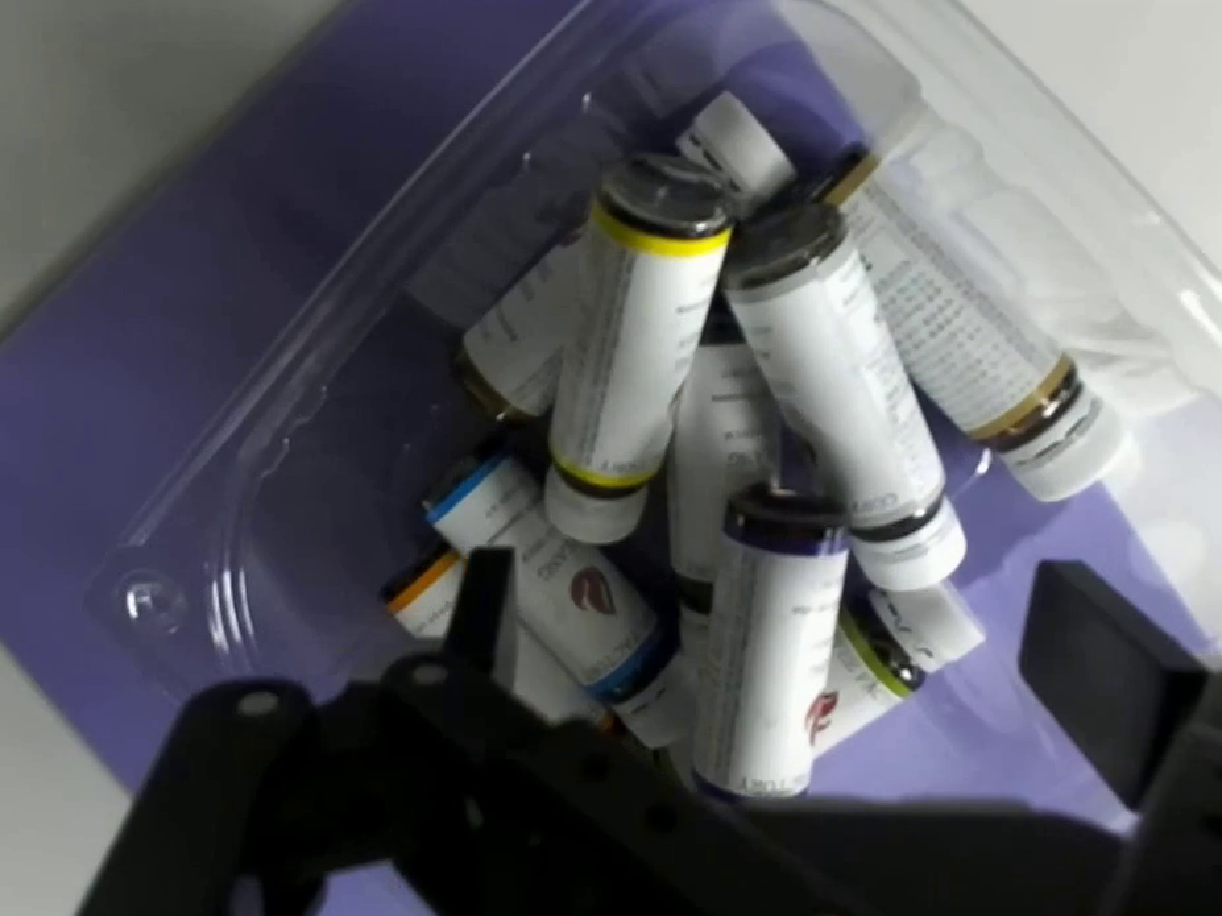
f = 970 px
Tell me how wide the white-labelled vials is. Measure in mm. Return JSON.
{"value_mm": 22}
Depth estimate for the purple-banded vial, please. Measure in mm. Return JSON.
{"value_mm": 179}
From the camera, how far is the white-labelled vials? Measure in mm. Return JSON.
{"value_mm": 169}
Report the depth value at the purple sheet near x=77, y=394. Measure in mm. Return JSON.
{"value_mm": 244}
